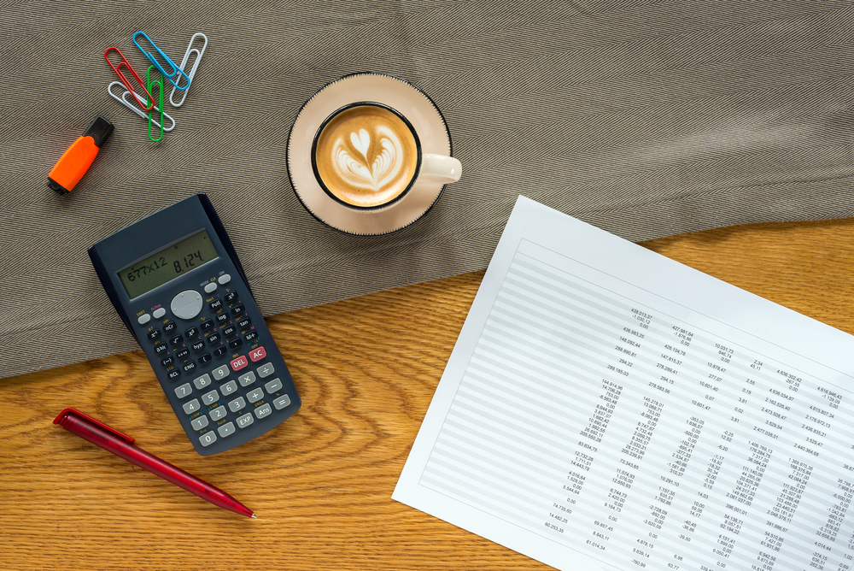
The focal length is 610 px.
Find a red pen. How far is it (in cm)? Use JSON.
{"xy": [144, 458], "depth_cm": 39.8}
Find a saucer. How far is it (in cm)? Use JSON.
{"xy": [378, 95], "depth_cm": 38.6}
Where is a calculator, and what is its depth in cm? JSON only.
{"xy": [196, 324], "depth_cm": 38.8}
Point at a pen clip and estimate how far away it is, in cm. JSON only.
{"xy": [90, 419], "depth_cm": 40.2}
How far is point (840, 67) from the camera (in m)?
0.401
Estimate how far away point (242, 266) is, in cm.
39.9
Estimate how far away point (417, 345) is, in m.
0.410
